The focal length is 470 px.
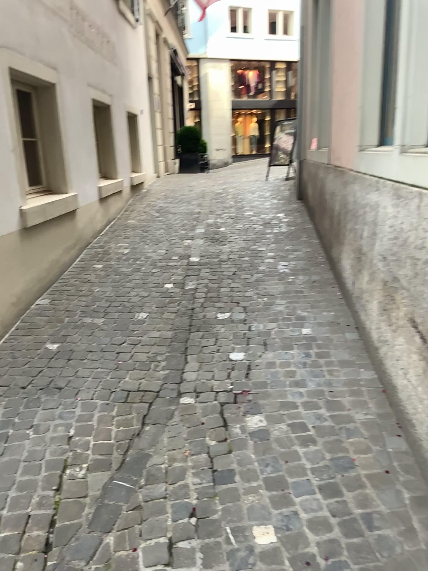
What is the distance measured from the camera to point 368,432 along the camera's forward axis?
2240mm

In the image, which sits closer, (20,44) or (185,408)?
(185,408)

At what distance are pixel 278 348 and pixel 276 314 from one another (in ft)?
1.70

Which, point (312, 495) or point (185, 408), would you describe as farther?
point (185, 408)

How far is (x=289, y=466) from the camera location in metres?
2.07

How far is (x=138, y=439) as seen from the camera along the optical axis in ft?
7.74

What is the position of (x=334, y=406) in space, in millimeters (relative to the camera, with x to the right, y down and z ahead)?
(630, 657, 2461)

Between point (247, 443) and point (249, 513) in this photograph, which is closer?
point (249, 513)

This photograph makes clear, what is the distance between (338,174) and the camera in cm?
393

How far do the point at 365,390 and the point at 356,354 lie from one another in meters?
0.40

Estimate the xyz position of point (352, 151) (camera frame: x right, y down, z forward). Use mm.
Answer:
(1067, -977, 3635)

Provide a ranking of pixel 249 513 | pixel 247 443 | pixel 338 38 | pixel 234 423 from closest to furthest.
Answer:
pixel 249 513 → pixel 247 443 → pixel 234 423 → pixel 338 38

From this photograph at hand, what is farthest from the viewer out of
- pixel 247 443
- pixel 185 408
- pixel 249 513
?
pixel 185 408

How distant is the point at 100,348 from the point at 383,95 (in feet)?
8.46

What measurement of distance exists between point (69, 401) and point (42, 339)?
2.78ft

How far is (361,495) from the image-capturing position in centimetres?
189

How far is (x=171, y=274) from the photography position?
15.1 feet

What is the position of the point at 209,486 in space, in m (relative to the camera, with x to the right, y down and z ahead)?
(-0.01, 0.88, 2.01)

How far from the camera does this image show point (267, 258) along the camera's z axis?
4.88 meters

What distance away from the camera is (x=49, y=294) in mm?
4156

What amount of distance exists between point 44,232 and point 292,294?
2269 millimetres

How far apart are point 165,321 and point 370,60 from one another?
2381 millimetres

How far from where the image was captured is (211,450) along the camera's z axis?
2225mm
